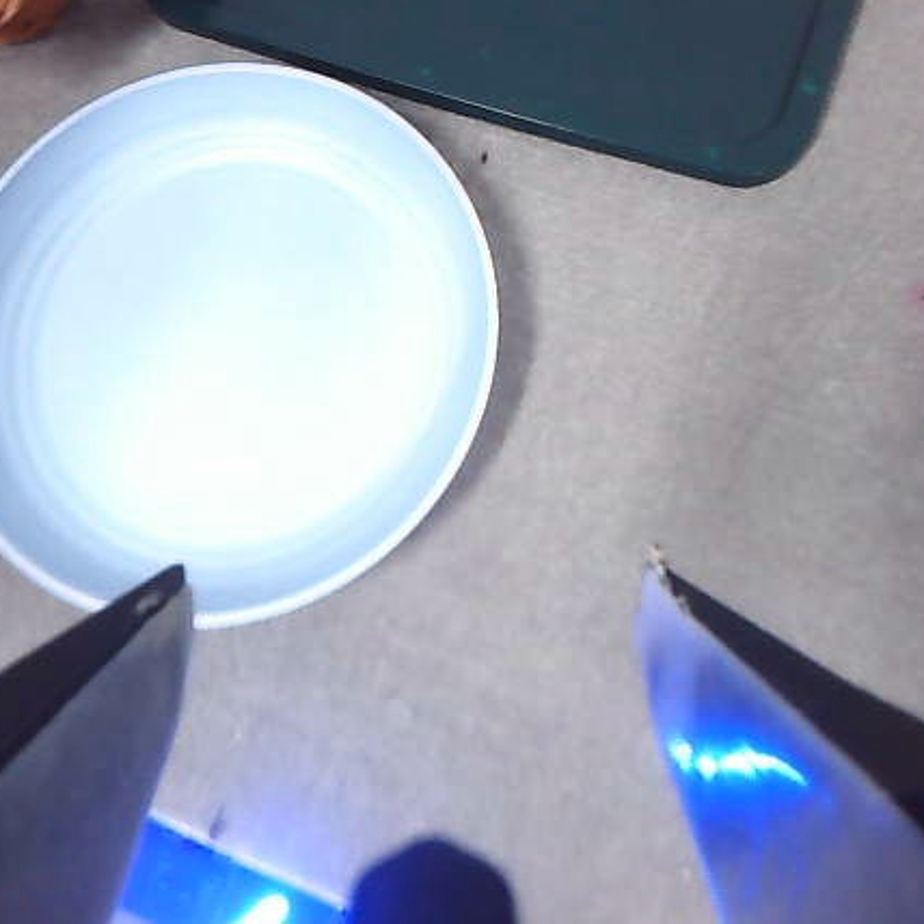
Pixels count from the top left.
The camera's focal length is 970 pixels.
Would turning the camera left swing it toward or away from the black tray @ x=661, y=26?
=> Away from.
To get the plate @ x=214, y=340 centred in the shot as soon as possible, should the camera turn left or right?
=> Left.
